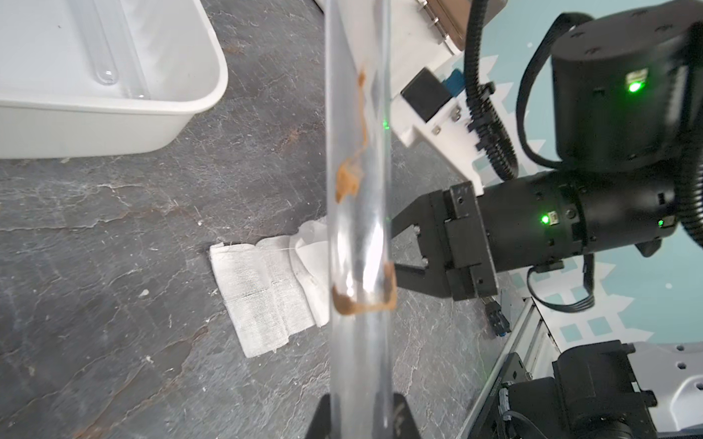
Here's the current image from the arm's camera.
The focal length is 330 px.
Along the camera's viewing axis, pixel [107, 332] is 17.3 centimeters out.
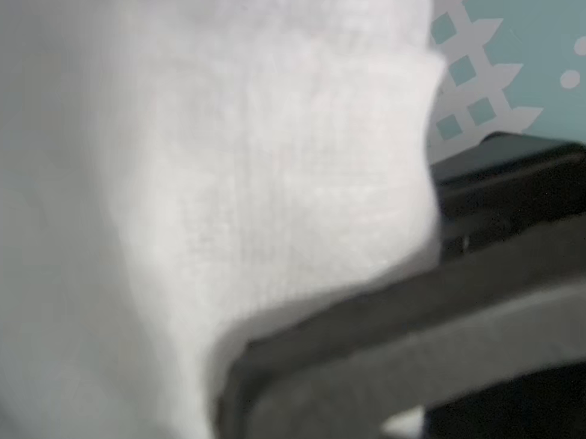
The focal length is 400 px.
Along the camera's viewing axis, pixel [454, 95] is 57.2 centimeters out.
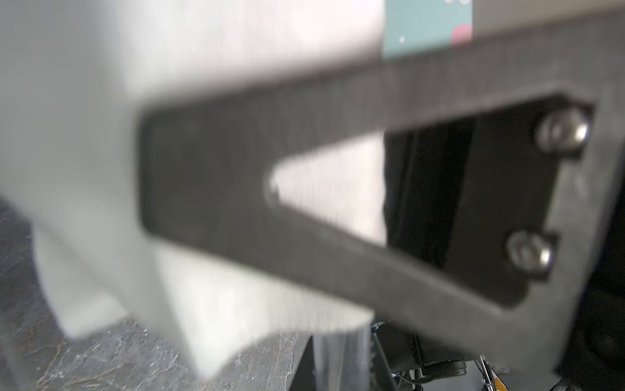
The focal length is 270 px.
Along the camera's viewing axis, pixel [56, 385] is 17.2 centimeters out.
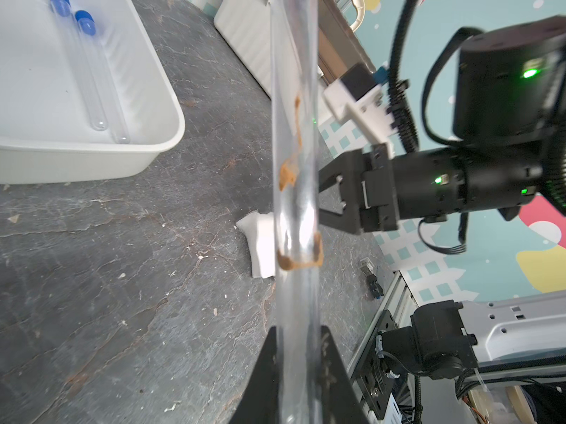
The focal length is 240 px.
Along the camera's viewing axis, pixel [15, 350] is 15.1 centimeters out.
